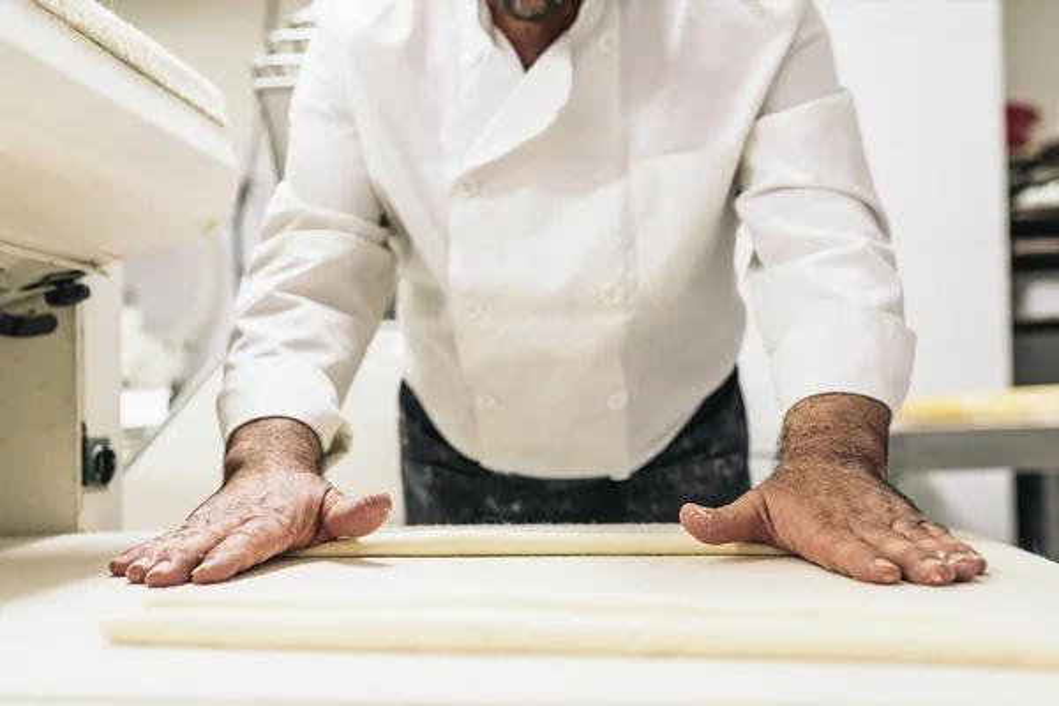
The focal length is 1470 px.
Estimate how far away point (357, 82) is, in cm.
128.1
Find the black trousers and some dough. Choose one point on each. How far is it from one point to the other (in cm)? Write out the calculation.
Black trousers: pixel (579, 500), depth ≈ 141.1 cm
Dough: pixel (533, 542), depth ≈ 100.2 cm
Offset across the image ≈ 4.7 cm
Depth offset = 141.1 − 100.2 = 40.9 cm
Total distance = √(offset across the image² + depth offset²) = √(4.7² + 40.9²) = 41.2 cm
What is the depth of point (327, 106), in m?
1.293
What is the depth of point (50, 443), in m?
1.226
